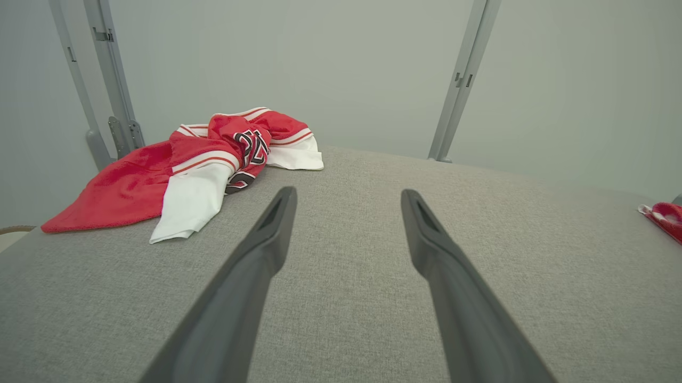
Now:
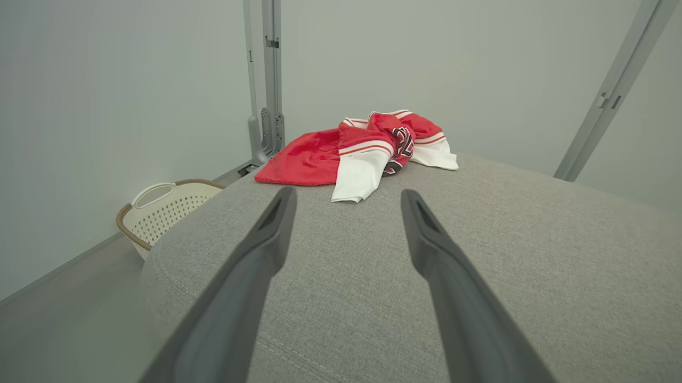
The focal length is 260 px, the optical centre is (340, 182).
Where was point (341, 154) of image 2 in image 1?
[174, 173]
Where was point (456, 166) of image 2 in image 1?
[321, 165]
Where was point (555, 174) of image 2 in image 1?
[428, 156]
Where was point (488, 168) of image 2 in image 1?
[356, 161]
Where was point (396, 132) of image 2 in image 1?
[238, 137]
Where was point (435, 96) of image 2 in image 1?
[308, 87]
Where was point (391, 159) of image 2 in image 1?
[238, 171]
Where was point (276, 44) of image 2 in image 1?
[109, 37]
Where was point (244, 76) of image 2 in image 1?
[66, 81]
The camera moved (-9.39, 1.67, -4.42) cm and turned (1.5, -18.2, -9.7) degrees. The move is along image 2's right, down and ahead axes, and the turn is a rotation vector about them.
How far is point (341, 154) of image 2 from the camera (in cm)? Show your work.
In image 1: (174, 173)
Lens distortion: small
With the camera's turn undone = (174, 173) rotated by (-1.5, 18.2, 9.7) degrees = (276, 163)
Disparity in x = 276 - 341 = -65 px
Pixels from centre = 276 - 340 = -64 px
Depth = (focal length * move right - pixels from centre * move ahead) / disparity = (260 * (-9.39) - (-64) * (-4.42)) / (-65) = (-2441.4 - 282.88) / (-65) = -2724.28 / (-65) = 41.9 cm
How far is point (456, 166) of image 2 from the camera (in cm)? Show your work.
In image 1: (321, 165)
Lens distortion: small
With the camera's turn undone = (321, 165) rotated by (-1.5, 18.2, 9.7) degrees = (407, 176)
Disparity in x = 407 - 456 = -49 px
Pixels from centre = 407 - 340 = 67 px
Depth = (focal length * move right - pixels from centre * move ahead) / disparity = (260 * (-9.39) - 67 * (-4.42)) / (-49) = (-2441.4 - (-296.14)) / (-49) = -2145.26 / (-49) = 43.8 cm
